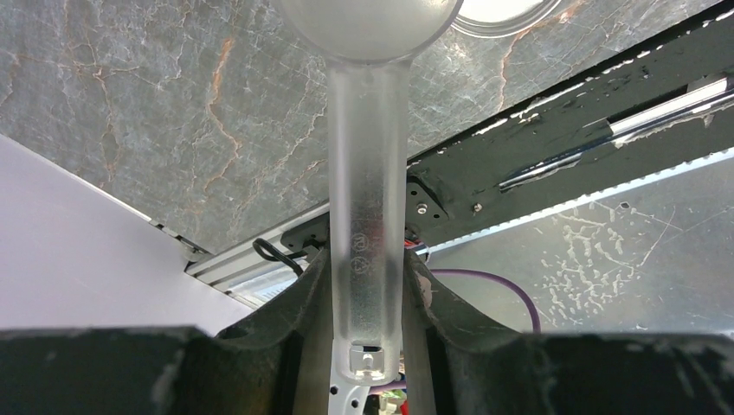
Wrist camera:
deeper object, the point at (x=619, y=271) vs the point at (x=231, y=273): The point at (x=231, y=273)
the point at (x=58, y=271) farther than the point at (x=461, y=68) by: 7.1in
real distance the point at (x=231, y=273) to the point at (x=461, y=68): 17.4in
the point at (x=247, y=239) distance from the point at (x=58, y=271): 8.9in
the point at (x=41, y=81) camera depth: 12.8in
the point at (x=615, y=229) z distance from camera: 14.5in
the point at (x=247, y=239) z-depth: 18.8in
